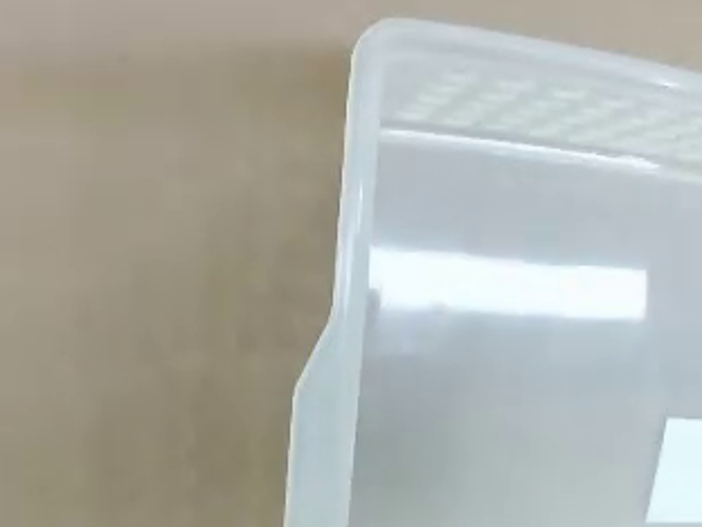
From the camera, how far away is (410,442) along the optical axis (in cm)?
24.2

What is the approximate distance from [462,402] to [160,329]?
9.3 cm

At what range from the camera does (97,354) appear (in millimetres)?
221

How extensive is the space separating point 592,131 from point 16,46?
168mm

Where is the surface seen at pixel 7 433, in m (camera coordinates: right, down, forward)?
(-0.099, 0.047, 0.217)

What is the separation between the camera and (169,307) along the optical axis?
0.224 m

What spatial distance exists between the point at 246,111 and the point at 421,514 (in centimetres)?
13.2

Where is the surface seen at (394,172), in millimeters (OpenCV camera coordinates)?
(13, -26, 234)

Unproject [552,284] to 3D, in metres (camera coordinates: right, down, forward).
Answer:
(0.062, 0.006, 0.248)

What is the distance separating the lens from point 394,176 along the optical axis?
0.234 metres

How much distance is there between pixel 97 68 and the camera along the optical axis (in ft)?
0.704

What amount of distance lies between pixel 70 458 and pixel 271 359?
65mm

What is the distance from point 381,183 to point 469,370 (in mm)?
62

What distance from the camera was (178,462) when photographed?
0.228 metres

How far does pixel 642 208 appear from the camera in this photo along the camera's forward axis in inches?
9.96

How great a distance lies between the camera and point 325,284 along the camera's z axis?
0.764 feet

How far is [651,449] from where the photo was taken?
26.1 cm
